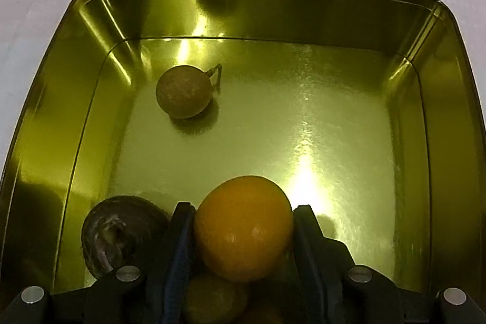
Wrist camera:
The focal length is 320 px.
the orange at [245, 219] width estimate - 3.2 cm.
